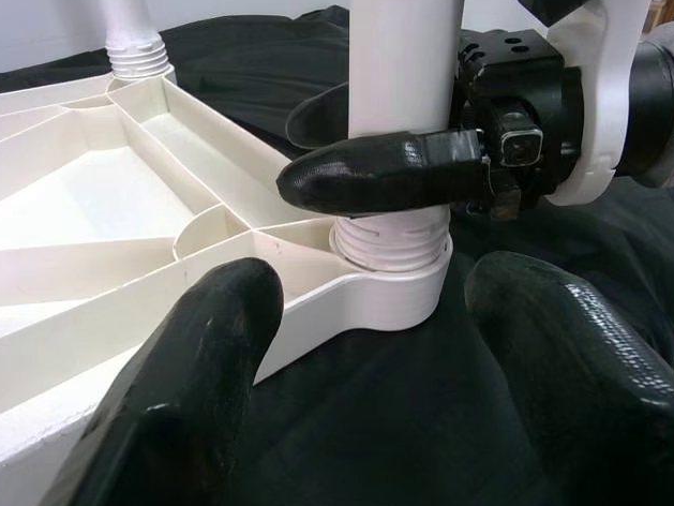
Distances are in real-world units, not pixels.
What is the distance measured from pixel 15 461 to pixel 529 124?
140 mm

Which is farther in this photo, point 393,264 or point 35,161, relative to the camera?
point 35,161

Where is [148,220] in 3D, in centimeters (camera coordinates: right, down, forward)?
(-8.4, -1.4, 19.2)

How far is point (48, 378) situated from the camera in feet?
0.390

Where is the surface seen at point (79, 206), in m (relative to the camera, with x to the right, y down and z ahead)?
(-0.120, -0.022, 0.201)

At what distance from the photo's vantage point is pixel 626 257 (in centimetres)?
18.6

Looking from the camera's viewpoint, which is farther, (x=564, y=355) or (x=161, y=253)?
(x=161, y=253)

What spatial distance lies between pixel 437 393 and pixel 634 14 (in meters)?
0.116

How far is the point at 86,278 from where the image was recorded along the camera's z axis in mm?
142

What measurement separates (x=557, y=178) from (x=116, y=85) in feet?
0.879

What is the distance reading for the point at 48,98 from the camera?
24.9cm

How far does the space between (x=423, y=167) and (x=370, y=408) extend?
0.245ft

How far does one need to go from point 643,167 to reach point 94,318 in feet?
0.551

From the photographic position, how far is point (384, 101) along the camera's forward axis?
4.41 inches

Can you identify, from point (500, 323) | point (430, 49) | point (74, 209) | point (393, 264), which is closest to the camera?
point (500, 323)

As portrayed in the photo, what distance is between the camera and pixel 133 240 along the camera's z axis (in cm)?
13.6

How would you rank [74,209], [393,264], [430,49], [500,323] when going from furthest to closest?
[74,209] > [393,264] > [430,49] > [500,323]

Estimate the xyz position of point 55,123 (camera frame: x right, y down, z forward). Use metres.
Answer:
(-0.145, -0.067, 0.221)

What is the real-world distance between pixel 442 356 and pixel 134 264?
0.351 ft

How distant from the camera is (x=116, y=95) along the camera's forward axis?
25.6 cm

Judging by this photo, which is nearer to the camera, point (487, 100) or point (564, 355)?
point (564, 355)

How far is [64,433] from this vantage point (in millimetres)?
90

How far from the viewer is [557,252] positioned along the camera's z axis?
0.621 feet
